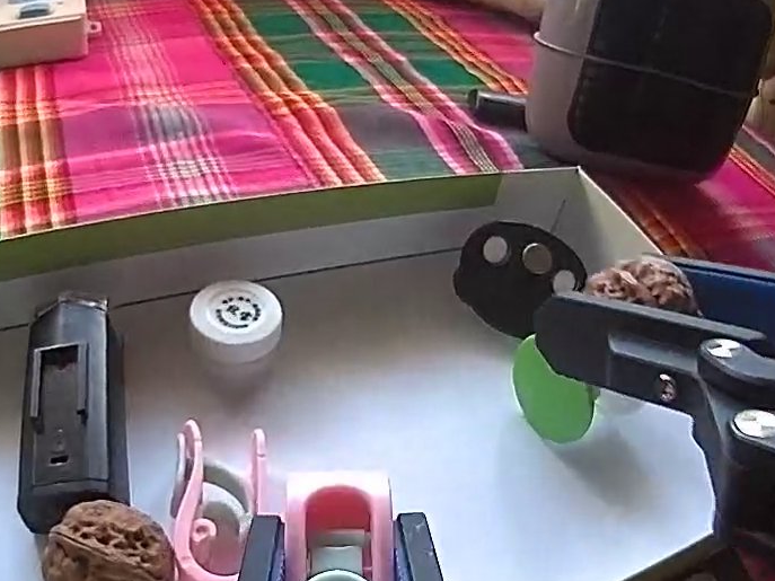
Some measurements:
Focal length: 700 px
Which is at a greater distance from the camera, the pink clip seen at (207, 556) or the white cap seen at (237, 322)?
the white cap

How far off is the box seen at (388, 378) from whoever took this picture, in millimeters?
Looks like 211 mm.

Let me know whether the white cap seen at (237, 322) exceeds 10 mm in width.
yes

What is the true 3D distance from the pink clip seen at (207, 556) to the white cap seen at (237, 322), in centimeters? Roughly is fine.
Straight line: 7 cm.

